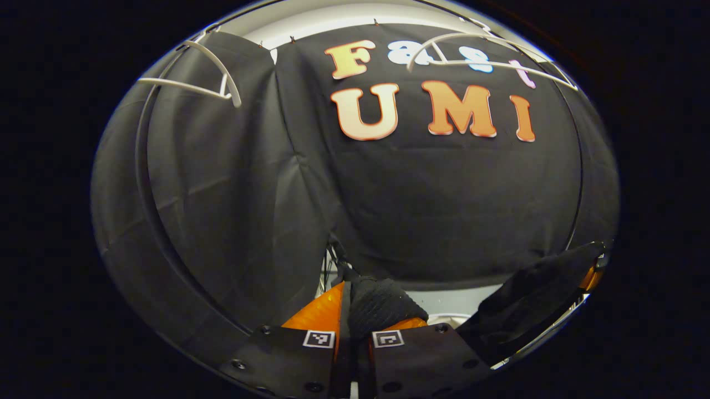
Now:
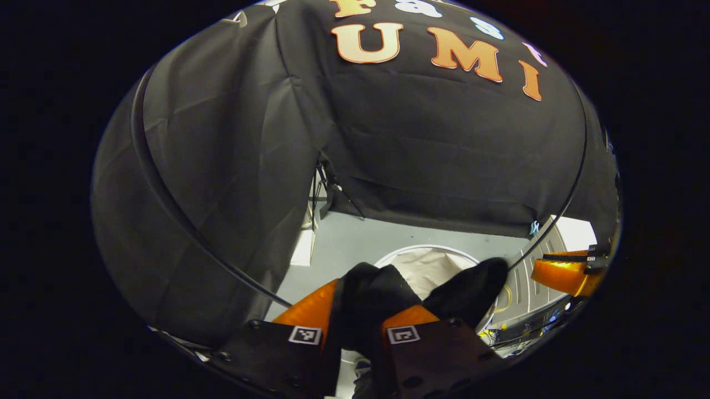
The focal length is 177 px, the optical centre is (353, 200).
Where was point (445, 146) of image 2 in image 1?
[447, 217]
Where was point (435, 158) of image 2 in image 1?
[439, 230]
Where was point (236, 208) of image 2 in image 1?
[253, 286]
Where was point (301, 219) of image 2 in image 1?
[314, 292]
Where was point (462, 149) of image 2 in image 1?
[464, 216]
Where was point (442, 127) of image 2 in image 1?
[443, 199]
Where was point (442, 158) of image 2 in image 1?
[446, 229]
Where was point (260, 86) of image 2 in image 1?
[269, 164]
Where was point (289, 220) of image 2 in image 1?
[303, 293]
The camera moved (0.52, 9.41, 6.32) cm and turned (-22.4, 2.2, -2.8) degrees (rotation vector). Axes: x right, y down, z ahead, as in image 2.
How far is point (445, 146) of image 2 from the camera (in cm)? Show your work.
In image 1: (447, 217)
Lens distortion: too large to triangulate
Estimated depth: about 69.6 cm
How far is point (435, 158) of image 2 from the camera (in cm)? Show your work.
In image 1: (439, 230)
Lens distortion: too large to triangulate
Estimated depth: about 75.6 cm
